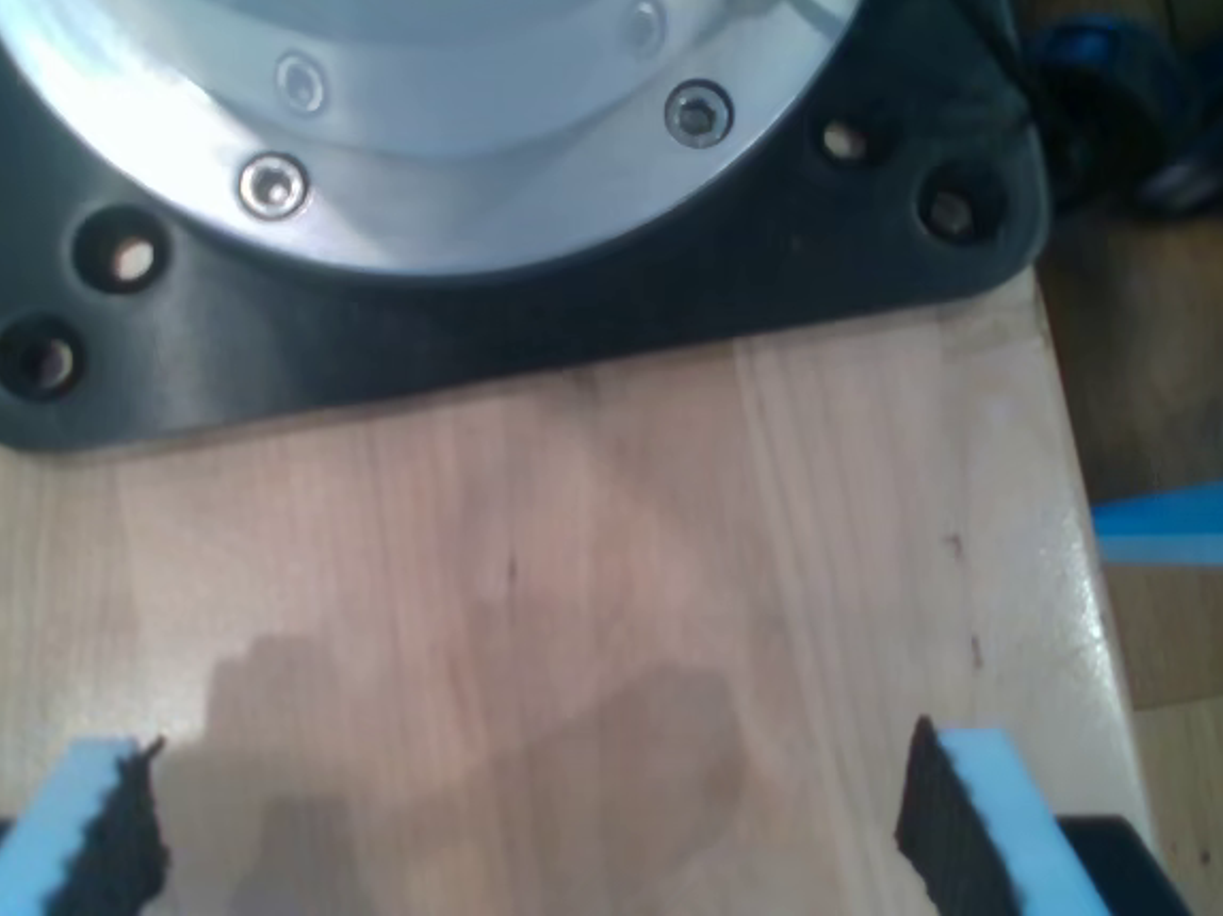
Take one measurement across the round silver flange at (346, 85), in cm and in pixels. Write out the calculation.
True size ≈ 9.5 cm
Edges: (33, 85), (808, 85)
Apparent size = 808 − 33 = 775 px
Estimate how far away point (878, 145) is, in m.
0.182
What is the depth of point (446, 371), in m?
0.171
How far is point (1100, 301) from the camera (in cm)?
101.7
